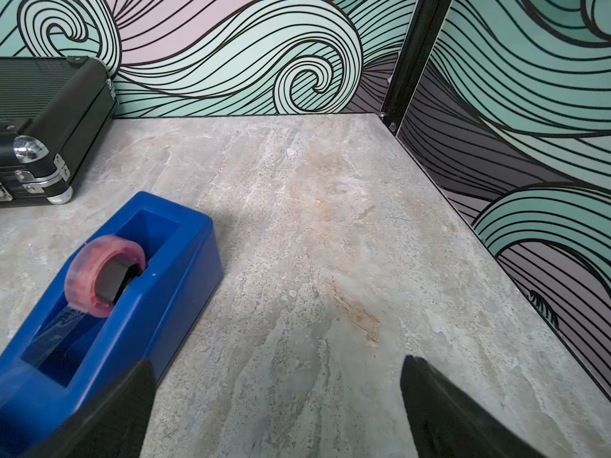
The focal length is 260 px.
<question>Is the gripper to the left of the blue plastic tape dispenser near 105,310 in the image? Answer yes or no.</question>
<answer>No</answer>
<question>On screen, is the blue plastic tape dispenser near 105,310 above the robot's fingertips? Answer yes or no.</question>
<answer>Yes</answer>
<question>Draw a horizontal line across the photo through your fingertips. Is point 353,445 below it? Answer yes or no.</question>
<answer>Yes</answer>
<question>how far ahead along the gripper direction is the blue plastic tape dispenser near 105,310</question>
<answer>~1.5 inches</answer>
